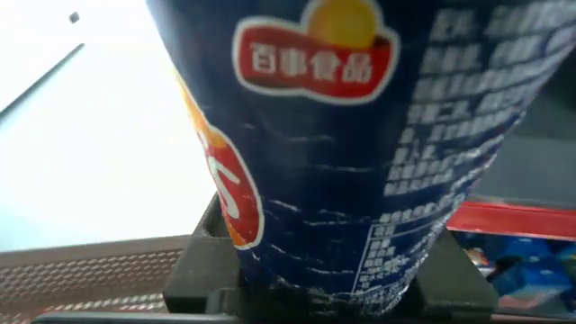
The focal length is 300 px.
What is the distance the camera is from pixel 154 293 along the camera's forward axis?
0.383 metres

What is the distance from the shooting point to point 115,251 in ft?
1.101

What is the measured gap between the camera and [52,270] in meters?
0.319

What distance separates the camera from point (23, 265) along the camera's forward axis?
0.307 m

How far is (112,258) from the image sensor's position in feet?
1.093

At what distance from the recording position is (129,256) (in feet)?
1.111

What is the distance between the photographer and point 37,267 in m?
0.312

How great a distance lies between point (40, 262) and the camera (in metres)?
0.310
